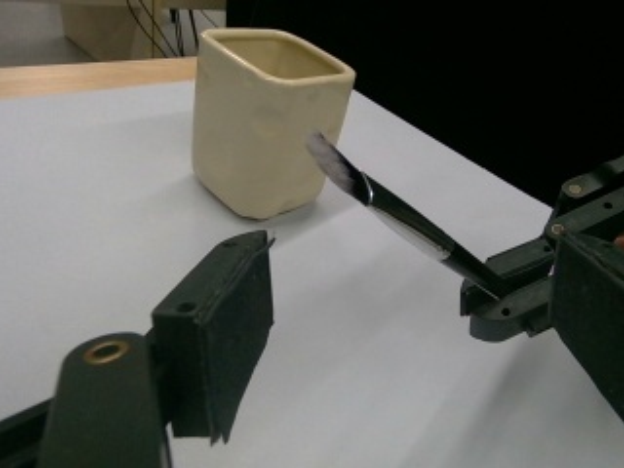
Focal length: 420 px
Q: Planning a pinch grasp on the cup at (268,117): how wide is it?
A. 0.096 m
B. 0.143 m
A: A
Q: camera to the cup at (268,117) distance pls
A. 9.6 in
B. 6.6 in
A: A
